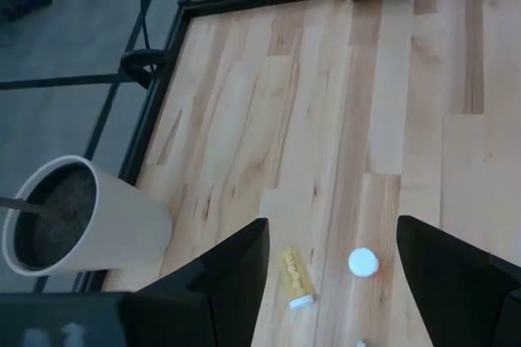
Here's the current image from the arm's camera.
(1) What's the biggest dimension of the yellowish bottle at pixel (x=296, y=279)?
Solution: 7.4 cm.
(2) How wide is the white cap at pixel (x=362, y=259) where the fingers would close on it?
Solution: 2.7 cm.
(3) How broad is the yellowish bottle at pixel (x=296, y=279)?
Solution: 3.1 cm.
